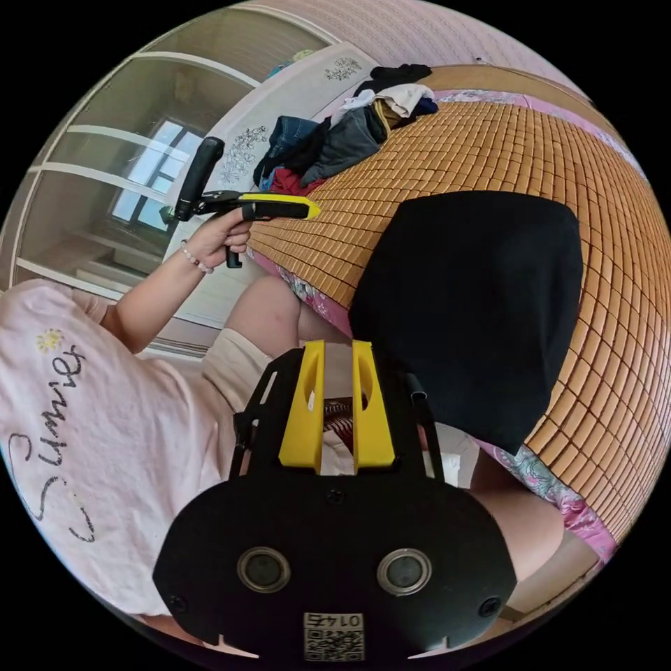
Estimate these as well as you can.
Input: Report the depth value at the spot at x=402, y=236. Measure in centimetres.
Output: About 31.5 centimetres
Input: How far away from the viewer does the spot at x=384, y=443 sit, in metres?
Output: About 0.063 metres
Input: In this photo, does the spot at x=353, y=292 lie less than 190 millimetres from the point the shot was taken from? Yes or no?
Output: No
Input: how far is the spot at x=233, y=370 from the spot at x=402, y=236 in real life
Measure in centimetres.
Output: About 48.3 centimetres
